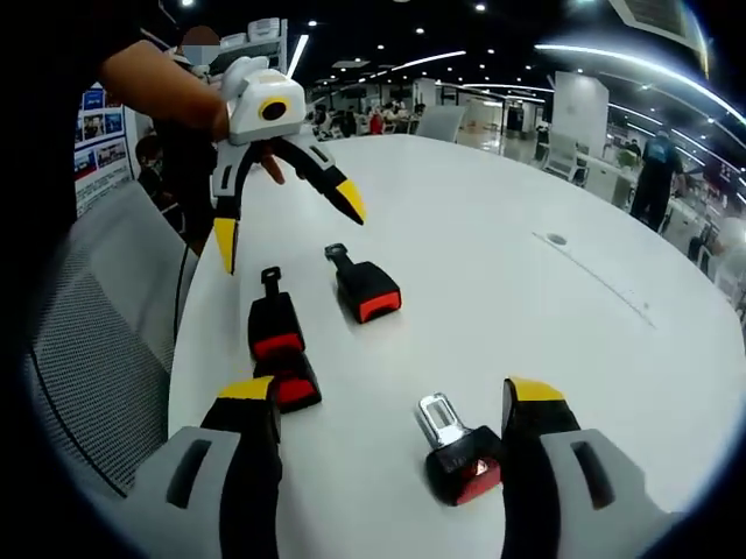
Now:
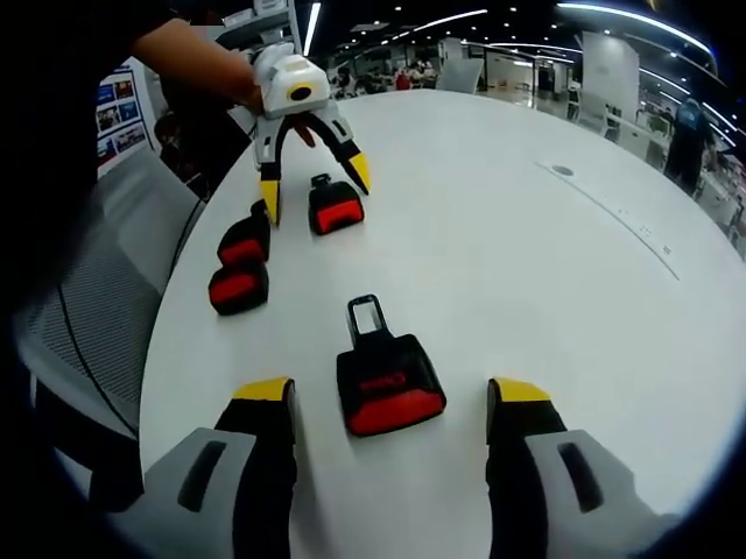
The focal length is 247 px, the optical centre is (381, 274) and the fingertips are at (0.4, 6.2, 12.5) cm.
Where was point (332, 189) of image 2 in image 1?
[361, 271]
